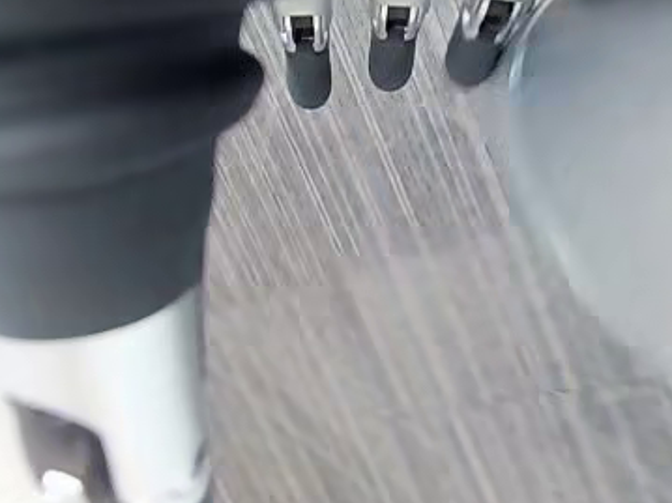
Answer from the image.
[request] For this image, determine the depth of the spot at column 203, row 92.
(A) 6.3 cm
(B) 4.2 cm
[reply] (A)
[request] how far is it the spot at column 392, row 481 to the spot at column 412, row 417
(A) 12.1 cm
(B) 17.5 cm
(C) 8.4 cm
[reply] (A)
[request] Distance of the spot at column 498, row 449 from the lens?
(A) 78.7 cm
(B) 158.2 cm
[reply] (A)
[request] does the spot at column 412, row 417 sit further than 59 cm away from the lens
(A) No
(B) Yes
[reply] (B)
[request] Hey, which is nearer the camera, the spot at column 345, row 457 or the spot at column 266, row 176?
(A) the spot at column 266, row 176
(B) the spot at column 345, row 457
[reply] (A)
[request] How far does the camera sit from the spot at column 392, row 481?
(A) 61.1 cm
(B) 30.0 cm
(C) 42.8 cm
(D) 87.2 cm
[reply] (D)
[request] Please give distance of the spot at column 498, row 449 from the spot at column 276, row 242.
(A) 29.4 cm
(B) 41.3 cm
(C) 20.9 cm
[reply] (B)
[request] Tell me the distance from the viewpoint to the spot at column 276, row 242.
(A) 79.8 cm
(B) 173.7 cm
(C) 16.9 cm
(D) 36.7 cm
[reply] (A)
